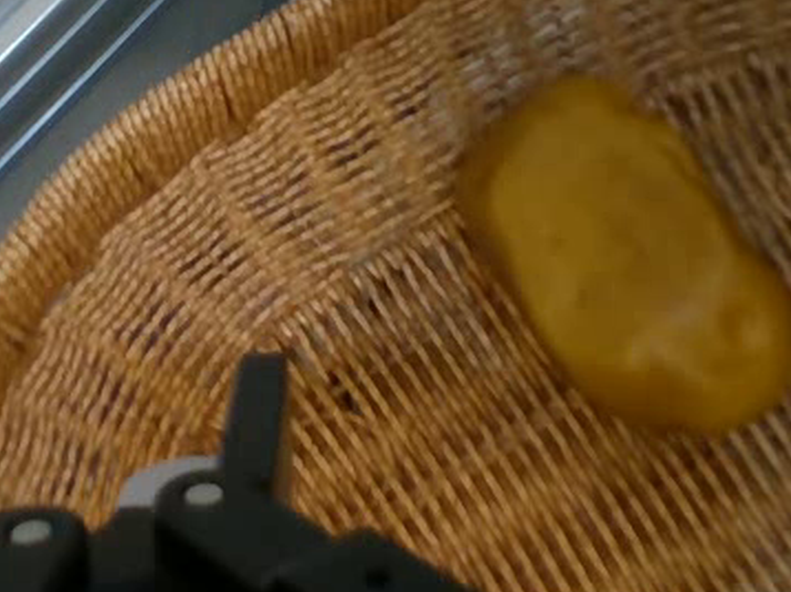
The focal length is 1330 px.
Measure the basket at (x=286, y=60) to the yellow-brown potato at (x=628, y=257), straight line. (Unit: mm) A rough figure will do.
93

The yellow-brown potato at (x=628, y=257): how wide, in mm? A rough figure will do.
53

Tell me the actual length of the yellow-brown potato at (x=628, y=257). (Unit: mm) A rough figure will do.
92

